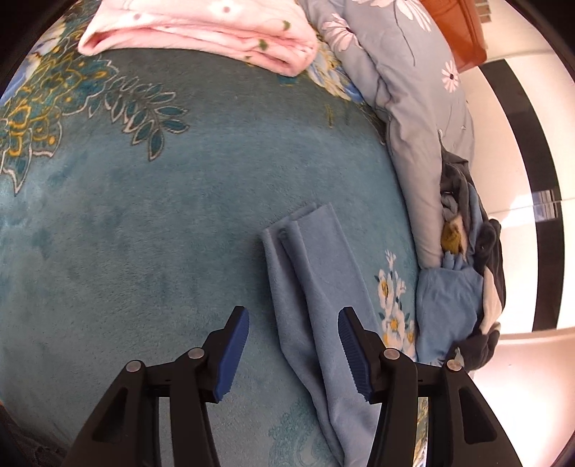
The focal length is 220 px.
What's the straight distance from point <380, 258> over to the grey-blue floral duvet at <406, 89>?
Roughly 301 millimetres in a straight line.
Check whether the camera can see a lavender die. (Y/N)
N
